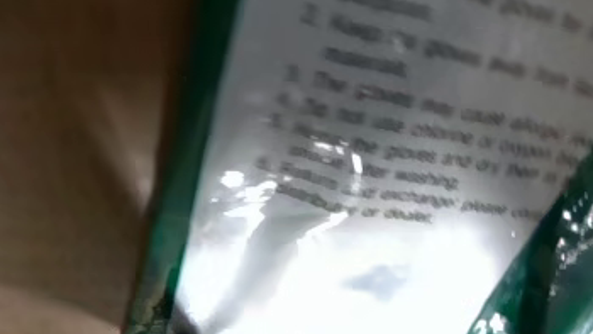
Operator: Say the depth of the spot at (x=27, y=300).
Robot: 9.1cm
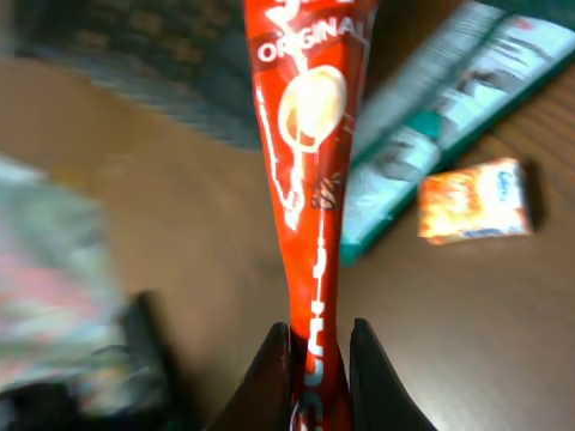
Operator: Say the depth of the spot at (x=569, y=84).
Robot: 28.6cm
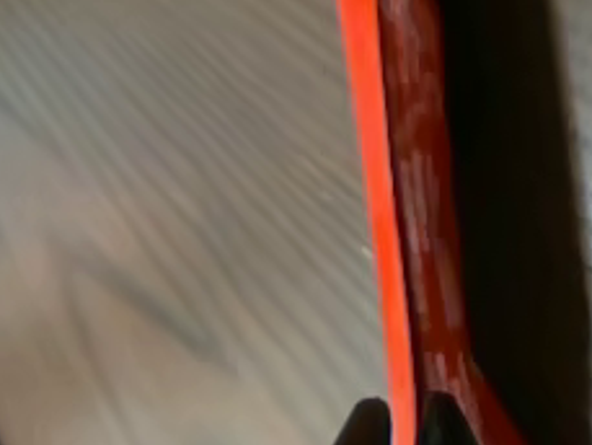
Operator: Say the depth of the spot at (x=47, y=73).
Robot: 25.7cm
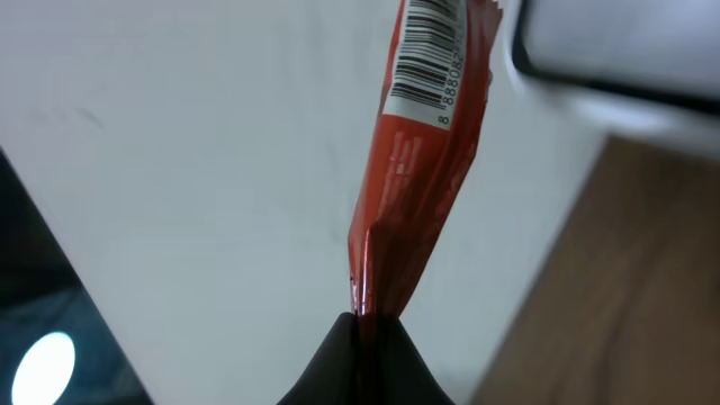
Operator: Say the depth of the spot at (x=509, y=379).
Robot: 32.0cm
